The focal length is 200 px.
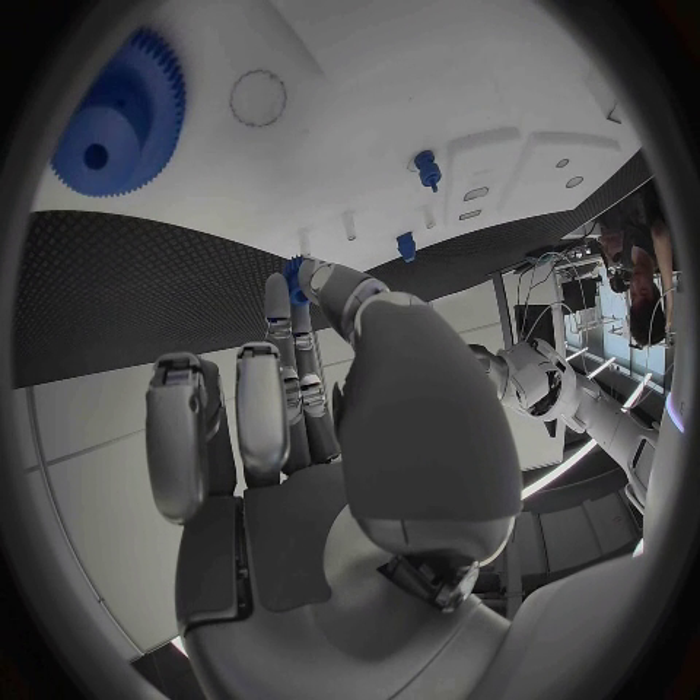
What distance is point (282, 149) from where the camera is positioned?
8.1 centimetres

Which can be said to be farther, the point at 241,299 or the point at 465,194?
the point at 241,299

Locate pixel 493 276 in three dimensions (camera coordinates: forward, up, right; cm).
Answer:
(70.1, 25.9, 65.7)

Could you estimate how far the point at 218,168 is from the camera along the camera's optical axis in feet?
0.25

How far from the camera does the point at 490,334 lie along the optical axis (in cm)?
115.0

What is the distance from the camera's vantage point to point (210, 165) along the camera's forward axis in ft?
0.23

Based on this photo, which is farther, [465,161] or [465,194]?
[465,194]

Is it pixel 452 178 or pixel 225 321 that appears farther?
pixel 225 321

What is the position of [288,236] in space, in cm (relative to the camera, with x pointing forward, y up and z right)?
(16.4, 8.2, -5.1)

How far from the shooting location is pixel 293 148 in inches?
3.24

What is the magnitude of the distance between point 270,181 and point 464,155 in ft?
0.44

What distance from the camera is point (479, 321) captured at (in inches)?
46.78

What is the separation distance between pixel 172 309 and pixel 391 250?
31.8cm

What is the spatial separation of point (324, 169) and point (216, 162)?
64 mm

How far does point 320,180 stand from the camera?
0.11 metres

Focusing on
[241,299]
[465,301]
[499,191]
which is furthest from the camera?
[465,301]

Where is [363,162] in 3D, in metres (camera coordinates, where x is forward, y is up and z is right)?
(0.104, 0.096, 0.012)

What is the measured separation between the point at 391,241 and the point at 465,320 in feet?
4.24

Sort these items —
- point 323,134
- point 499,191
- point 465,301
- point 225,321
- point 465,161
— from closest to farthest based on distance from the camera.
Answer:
1. point 323,134
2. point 465,161
3. point 499,191
4. point 225,321
5. point 465,301

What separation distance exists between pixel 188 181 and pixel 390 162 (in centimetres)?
12.3

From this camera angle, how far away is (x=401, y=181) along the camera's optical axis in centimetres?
12.7

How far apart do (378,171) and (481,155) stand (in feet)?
0.26

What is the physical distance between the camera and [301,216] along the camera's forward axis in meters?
0.14
